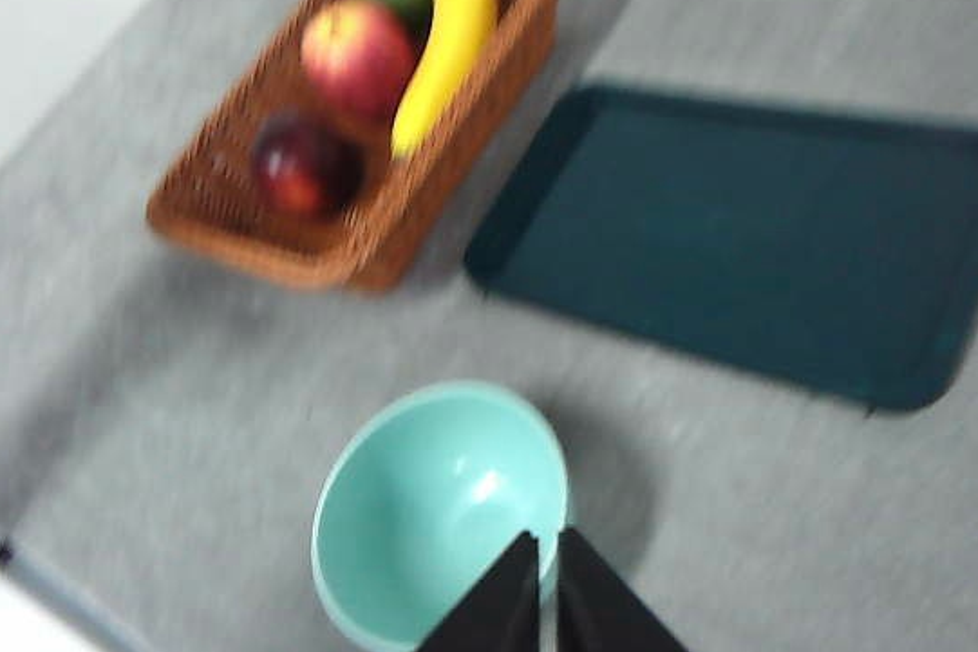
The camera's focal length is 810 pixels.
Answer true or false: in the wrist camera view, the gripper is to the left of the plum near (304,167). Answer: false
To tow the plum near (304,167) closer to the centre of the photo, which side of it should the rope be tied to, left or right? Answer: right
